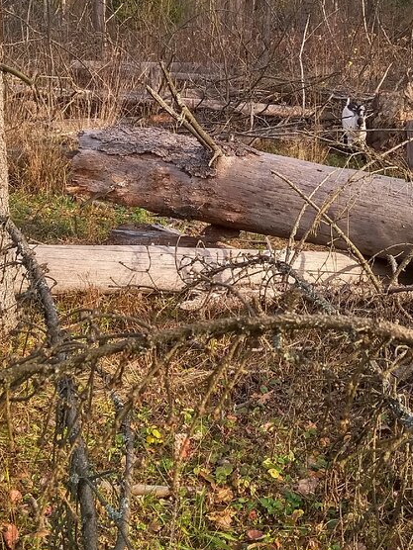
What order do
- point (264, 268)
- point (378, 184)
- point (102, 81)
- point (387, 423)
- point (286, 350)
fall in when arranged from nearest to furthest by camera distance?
point (286, 350), point (264, 268), point (387, 423), point (378, 184), point (102, 81)

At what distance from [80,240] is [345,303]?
256 centimetres

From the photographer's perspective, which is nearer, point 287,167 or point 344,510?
point 344,510

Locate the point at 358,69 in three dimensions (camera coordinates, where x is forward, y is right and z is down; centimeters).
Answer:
(1113, 237, -319)

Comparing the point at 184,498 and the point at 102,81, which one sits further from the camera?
the point at 102,81

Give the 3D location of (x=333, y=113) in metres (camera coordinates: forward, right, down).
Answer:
(10.20, 1.79, -2.29)

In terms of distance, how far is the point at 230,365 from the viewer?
1.41 metres

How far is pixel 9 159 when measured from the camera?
8099 millimetres

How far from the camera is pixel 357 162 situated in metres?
7.74

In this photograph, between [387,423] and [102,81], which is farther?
[102,81]

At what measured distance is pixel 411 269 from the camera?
509cm

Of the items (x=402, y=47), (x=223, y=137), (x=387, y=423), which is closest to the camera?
(x=387, y=423)

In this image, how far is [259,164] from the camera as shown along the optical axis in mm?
5294

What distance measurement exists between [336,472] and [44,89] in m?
6.78

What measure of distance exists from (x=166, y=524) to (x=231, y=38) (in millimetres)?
9144

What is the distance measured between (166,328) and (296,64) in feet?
31.7

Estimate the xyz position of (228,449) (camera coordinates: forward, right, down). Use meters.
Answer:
(4.16, 0.12, 0.92)

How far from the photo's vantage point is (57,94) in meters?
9.09

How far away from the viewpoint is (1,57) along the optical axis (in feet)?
14.2

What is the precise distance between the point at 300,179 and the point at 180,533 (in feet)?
8.52

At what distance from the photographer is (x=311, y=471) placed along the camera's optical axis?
158 inches

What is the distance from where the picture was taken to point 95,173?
5727mm

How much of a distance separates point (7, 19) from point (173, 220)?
7373 millimetres
